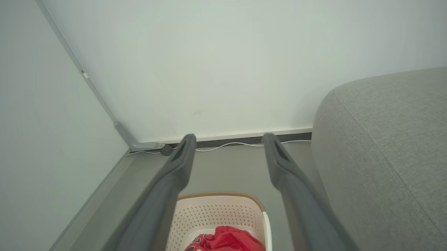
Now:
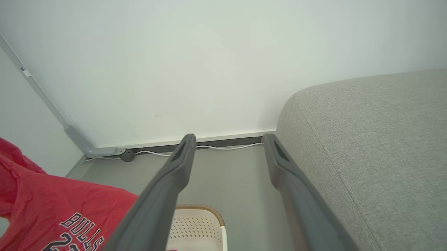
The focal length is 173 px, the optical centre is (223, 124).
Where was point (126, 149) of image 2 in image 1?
[166, 144]
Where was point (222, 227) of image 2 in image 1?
[264, 213]
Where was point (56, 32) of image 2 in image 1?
[113, 39]
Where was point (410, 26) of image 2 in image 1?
out of view
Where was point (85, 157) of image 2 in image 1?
[130, 151]
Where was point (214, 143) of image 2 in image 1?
[248, 140]
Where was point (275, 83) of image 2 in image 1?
[311, 80]
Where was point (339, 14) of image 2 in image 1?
[379, 10]
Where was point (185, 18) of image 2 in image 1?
[226, 22]
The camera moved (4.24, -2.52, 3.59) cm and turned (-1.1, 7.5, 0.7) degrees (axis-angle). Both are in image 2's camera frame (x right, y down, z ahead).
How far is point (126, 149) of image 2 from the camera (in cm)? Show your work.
Same point in image 1: (166, 144)
Lens distortion: small
Without the rotation = (166, 144) rotated by (1.1, -7.5, -0.7) degrees = (140, 143)
Parallax in x = 140 - 126 = 14 px
Pixels from centre = 140 - 223 = -83 px
Depth = (focal length * move right - pixels from centre * move ahead) / parallax = (173 * 4.24 - (-83) * 3.59) / 14 = (733.52 - (-297.97)) / 14 = 1031.49 / 14 = 73.7 cm
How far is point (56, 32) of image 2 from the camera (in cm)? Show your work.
Same point in image 1: (113, 39)
Lens distortion: too large to triangulate
Estimated depth ≈ 49.1 cm
